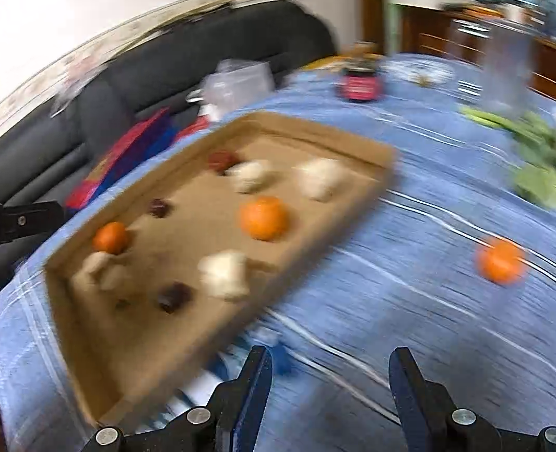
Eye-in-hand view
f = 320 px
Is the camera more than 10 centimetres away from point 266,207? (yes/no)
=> yes
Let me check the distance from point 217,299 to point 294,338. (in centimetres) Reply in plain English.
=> The 3D distance between point 217,299 and point 294,338 comes to 6.5 centimetres.
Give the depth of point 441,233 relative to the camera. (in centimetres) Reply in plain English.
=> From the lens, point 441,233 is about 22.9 centimetres away.
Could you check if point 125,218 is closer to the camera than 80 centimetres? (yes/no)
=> yes
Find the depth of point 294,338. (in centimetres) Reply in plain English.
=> The range from the camera to point 294,338 is 19.2 centimetres.
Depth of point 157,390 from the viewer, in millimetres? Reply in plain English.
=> The estimated depth of point 157,390 from the camera is 157 millimetres.
